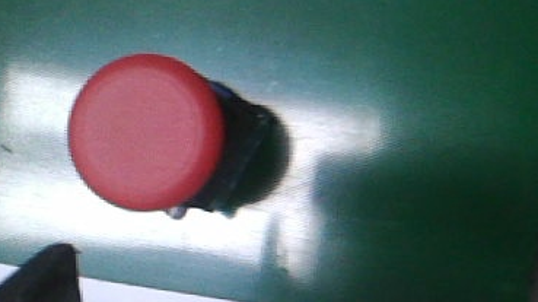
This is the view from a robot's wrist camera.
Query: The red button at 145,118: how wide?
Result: Approx. 1.3 inches.
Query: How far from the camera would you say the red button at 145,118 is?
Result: Approx. 5.8 inches.
